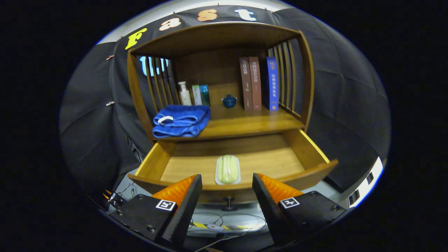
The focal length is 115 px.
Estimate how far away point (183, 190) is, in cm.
9.6
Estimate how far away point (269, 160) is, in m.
0.367
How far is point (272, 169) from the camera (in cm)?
33.1
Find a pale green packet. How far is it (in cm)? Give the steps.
Pixel: (228, 170)
Edges: (215, 170), (240, 169)
Span in pixels = √((240 - 215)² + (170 - 169)²) = 25 px
True span ≈ 7.4 cm
Depth = focal length · true span / span in pixels = 115 · 7.4 / 25 = 34.0 cm
